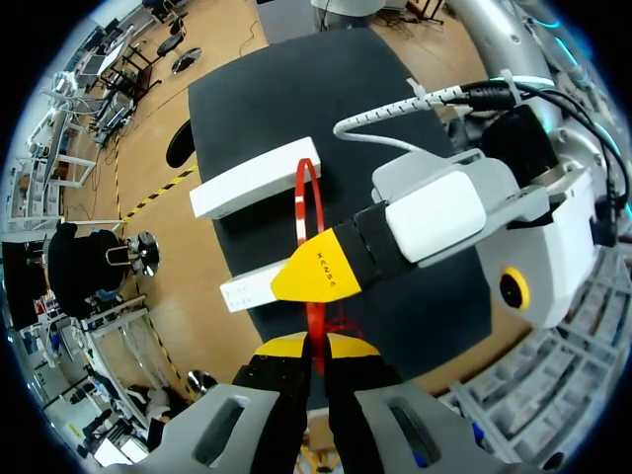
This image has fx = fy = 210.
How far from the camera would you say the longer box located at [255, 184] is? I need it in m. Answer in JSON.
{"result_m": 0.373}

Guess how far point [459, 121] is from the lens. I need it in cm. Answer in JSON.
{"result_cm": 87.2}

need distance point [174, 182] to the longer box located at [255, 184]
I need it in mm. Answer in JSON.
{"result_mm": 1364}

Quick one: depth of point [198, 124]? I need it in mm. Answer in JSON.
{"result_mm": 471}

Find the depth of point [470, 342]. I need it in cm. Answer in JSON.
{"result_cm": 50.0}

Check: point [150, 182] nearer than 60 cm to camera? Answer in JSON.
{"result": false}

